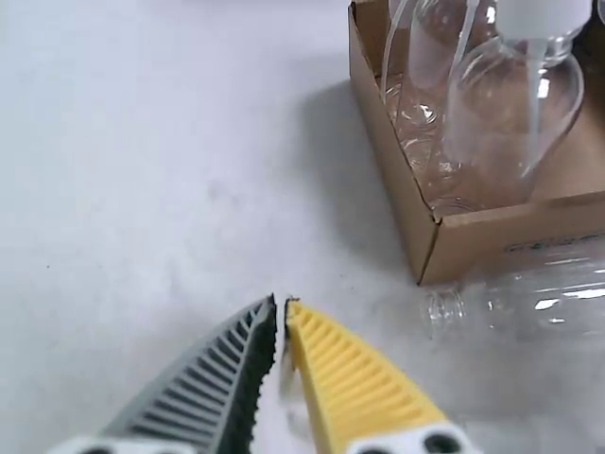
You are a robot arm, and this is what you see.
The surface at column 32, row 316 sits 205 mm from the camera.
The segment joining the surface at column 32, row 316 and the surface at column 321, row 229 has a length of 145 mm.
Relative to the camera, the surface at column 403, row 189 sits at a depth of 187 mm.
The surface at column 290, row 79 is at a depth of 274 mm.
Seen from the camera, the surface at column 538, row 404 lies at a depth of 163 mm.
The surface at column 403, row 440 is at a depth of 77 mm.
